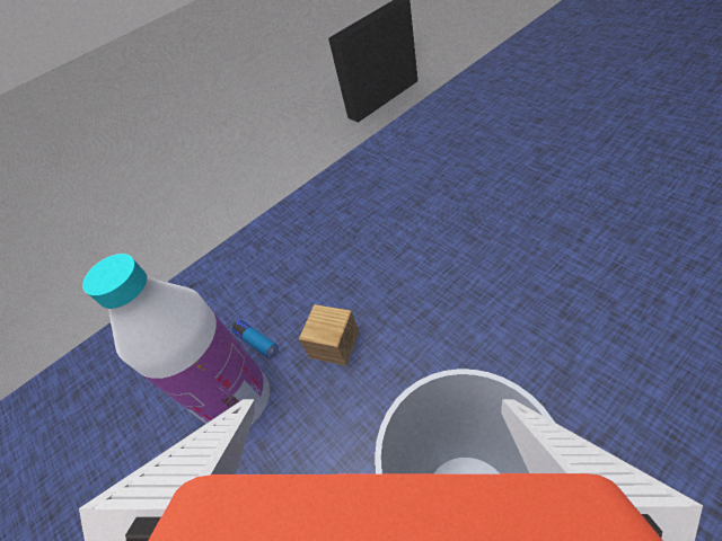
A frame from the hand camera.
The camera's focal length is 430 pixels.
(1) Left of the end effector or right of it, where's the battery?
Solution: Left.
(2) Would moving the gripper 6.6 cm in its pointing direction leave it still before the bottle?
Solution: Yep.
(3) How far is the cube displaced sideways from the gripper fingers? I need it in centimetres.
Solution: Left: 2.9 cm.
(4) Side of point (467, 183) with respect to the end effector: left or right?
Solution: Right.
